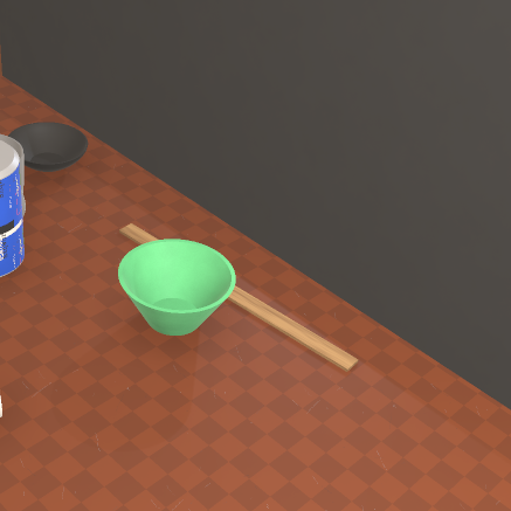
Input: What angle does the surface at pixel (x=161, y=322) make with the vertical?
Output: about 28°
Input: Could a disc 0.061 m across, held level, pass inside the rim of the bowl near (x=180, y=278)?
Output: yes
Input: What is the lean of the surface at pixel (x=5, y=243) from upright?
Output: about 0°
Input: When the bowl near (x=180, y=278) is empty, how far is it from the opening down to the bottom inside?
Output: about 0.045 m
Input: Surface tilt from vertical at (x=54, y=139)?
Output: about 49°
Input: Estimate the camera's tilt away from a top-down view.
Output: about 53°
